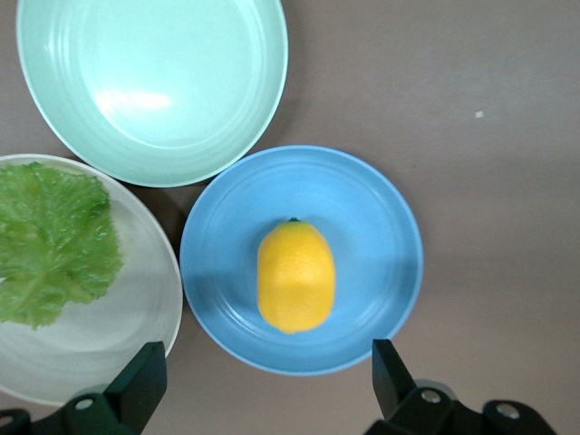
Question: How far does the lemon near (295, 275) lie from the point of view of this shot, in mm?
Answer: 255mm

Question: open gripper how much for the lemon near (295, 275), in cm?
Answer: 5.8cm

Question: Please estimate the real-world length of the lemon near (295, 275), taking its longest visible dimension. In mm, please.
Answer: 84mm

